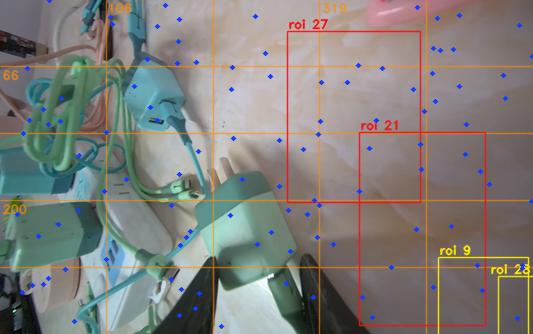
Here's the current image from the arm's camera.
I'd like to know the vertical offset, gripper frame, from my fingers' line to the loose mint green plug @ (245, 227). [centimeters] up 2.5
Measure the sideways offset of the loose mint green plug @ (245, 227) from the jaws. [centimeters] left 0.7
